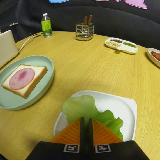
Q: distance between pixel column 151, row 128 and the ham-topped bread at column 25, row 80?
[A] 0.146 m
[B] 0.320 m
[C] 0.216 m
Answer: [B] 0.320 m
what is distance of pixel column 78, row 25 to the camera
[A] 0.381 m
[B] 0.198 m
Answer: [A] 0.381 m
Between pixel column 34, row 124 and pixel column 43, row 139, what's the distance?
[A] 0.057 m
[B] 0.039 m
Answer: [B] 0.039 m
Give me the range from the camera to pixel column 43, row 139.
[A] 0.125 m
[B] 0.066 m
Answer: [A] 0.125 m
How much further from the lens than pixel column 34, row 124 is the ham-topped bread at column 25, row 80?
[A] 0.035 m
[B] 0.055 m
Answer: [B] 0.055 m
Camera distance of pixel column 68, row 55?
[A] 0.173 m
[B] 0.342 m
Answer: [B] 0.342 m
